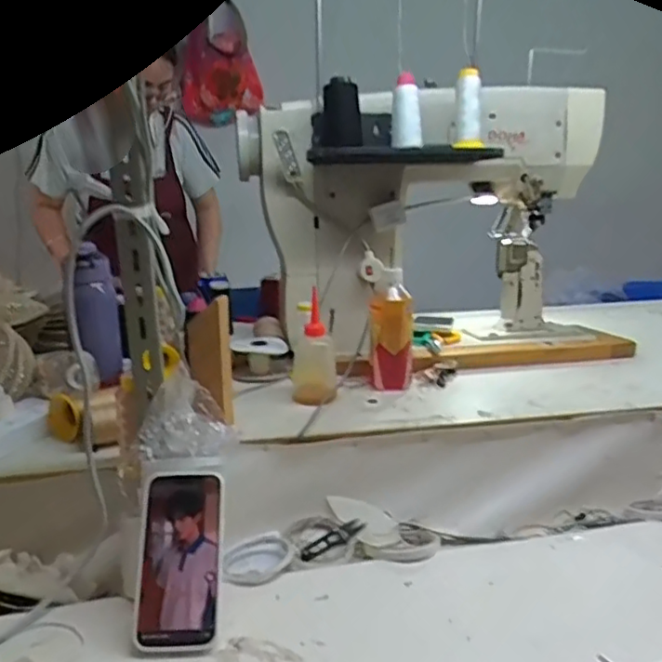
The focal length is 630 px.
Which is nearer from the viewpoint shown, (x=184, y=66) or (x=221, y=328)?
(x=221, y=328)

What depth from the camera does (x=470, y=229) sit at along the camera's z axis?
126.4 centimetres

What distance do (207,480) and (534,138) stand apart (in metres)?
0.840

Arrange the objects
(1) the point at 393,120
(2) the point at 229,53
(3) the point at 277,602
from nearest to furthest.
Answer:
(3) the point at 277,602, (1) the point at 393,120, (2) the point at 229,53

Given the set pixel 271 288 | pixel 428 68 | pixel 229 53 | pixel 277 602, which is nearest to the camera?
pixel 277 602

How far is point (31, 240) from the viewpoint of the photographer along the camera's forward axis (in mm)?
2143

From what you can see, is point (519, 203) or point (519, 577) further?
point (519, 203)

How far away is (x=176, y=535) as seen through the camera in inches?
25.21

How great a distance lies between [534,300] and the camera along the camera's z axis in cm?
116.0

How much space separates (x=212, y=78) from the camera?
2.296m

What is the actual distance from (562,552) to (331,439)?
1.011 feet

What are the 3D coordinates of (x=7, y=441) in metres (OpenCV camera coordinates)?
(-0.407, 0.139, 0.796)

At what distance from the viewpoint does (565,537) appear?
77.7 cm

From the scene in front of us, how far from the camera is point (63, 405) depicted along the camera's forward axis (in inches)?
32.86

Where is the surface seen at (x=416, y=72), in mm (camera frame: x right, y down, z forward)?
(148, -451, 1101)

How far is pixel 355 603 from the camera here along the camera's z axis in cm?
66.6

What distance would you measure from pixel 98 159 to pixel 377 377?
3.478ft

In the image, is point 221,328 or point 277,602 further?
point 221,328

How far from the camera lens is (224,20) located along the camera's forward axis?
2193 millimetres

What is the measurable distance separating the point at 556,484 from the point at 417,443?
20.2cm

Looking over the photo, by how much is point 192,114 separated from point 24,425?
1.807 metres

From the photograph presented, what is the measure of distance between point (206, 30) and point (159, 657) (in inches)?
84.07

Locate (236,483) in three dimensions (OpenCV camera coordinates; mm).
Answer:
(-120, 195, 804)
